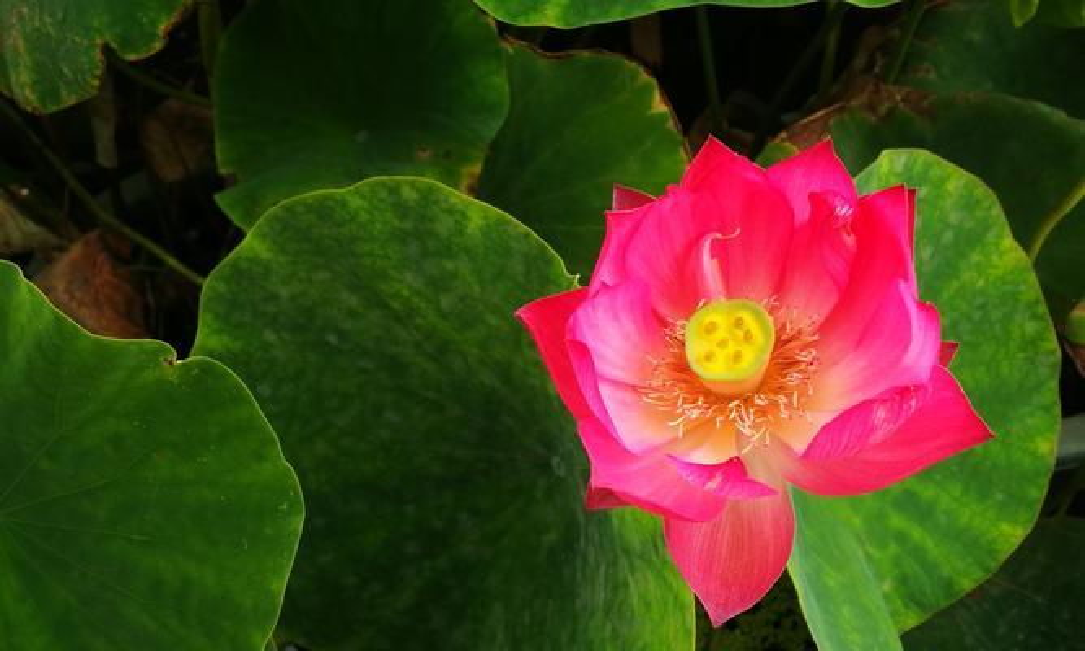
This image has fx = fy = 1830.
[request] From the camera's point of view, is the yellow seed pod or the dry brown leaf at (96, 288) farther away?
[reply] the dry brown leaf
[request] Along the viewing direction, how far away is the pink lotus flower? Roughly is fine.
[reply] ~69 centimetres
[request] whats closer to the camera the large green leaf at (578, 147) or the pink petal at (890, 438)
[reply] the pink petal
[request] Range to the flower center at (762, 368)? Roughly is fine.
[reply] ~69 centimetres
[request] delta depth the point at (444, 134) vs the point at (565, 552)? Roughly is fine.
[reply] ~17 centimetres
